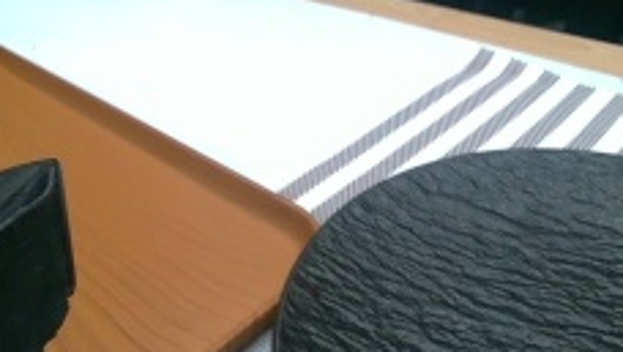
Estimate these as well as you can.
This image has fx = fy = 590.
Camera distance of the plate at 498,317, in cm? Roughly is fine. Write numbers in words. Answer: twenty-one centimetres
Guess how far the surface at 575,61 is from the lens. Use cm. Roughly is fine. Write numbers in words. Answer: forty centimetres
Which one's nearer, the surface at 586,154 or the surface at 485,347? Answer: the surface at 485,347
Check whether the distance from the camera to the surface at 561,1 is below 96 centimetres. Answer: no
